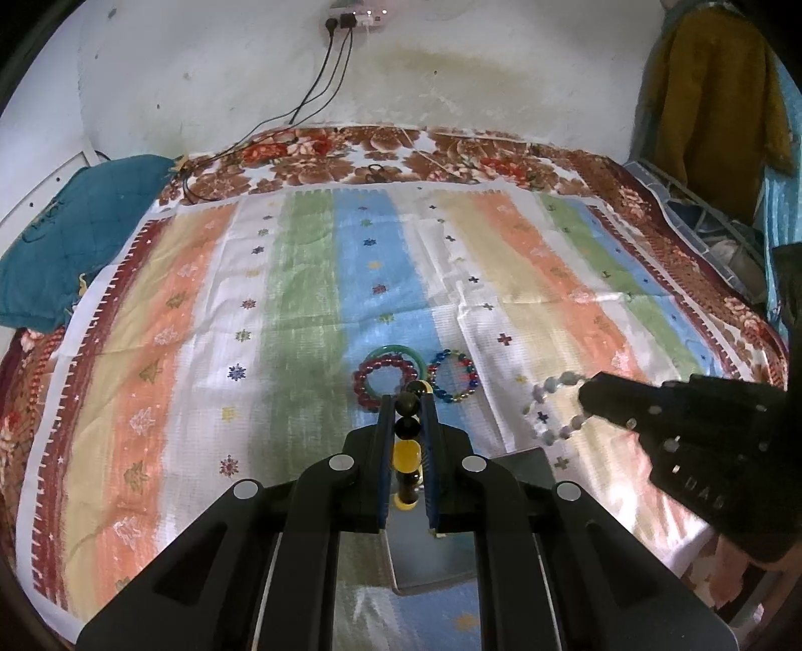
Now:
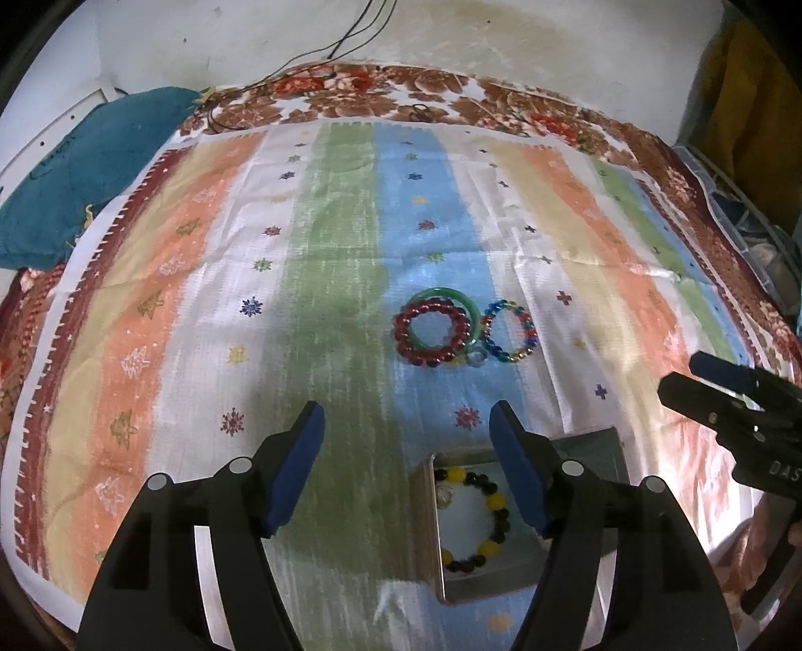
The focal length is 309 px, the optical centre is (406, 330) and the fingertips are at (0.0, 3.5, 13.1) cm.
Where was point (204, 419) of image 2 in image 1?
[207, 466]
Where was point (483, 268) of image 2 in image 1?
[429, 323]
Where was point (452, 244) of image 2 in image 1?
[402, 304]
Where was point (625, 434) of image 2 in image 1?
[569, 452]
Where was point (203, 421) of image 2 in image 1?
[206, 468]
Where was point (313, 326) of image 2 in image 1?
[288, 386]
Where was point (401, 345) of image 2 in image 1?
[360, 397]
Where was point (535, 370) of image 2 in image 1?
[478, 407]
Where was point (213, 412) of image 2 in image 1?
[213, 461]
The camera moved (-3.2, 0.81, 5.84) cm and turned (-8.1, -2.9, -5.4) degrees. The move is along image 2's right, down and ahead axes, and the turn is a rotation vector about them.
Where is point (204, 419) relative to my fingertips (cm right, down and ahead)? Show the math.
Match in image 1: (207, 466)
Lens distortion: too large to triangulate
Estimated depth: about 20.3 cm
Right of the camera: about -16.3 cm
Down from the camera: about 7.2 cm
From the fingertips = (right, down, depth) - fingertips = (-16.3, 7.2, 20.3) - (0.0, 3.5, 13.1) = (-16.3, 3.7, 7.2) cm
Is that point where the fingertips would close? no
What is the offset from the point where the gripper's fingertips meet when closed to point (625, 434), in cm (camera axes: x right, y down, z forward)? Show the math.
Match in image 1: (569, 452)
Lens distortion: too large to triangulate
Estimated depth: about 23.2 cm
Right of the camera: about 21.3 cm
Down from the camera: about 10.1 cm
From the fingertips = (right, down, depth) - fingertips = (21.3, 10.1, 23.2) - (0.0, 3.5, 13.1) = (21.3, 6.6, 10.1) cm
Is that point where the fingertips would close? no
